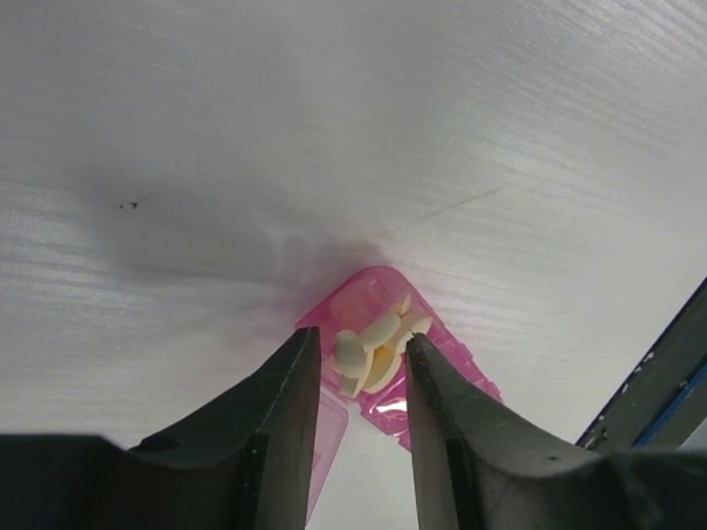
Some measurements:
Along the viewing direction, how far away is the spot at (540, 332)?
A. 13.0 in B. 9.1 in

B. 9.1 in

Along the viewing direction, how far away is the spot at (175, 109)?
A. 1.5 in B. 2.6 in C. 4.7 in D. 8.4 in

C. 4.7 in

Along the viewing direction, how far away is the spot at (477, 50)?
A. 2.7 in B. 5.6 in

B. 5.6 in

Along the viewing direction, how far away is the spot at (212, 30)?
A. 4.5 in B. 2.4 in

A. 4.5 in

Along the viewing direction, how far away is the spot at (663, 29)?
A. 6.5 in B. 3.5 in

A. 6.5 in

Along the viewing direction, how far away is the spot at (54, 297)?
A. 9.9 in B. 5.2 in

B. 5.2 in

